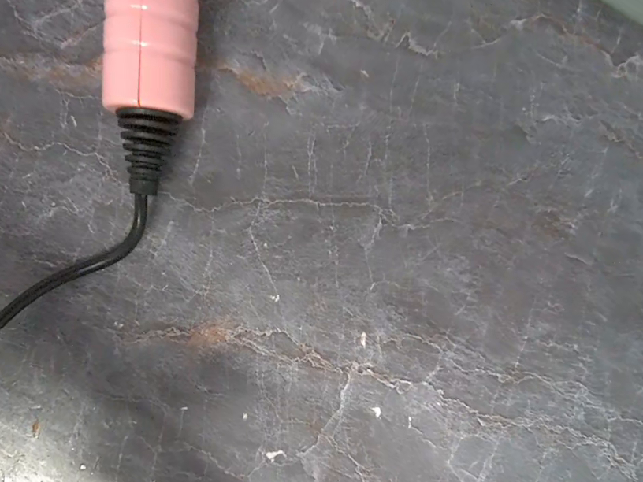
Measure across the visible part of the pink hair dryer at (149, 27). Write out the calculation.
Real span ≈ 3.2 cm
Opposite edges: (104, 26), (196, 29)
Span in the image = √((196 - 104)² + (29 - 26)²) = 92 px
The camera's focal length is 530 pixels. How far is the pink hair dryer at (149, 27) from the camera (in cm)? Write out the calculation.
Distance = focal length · real span / span in the image = 530 · 3.2 / 92 = 18.4 cm
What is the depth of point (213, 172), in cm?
21.9
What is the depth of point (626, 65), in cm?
22.2
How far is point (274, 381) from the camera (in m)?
0.23
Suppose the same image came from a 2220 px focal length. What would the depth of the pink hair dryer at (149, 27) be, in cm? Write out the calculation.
Distance = focal length · real span / span in the image = 2220 · 3.2 / 92 = 77.2 cm
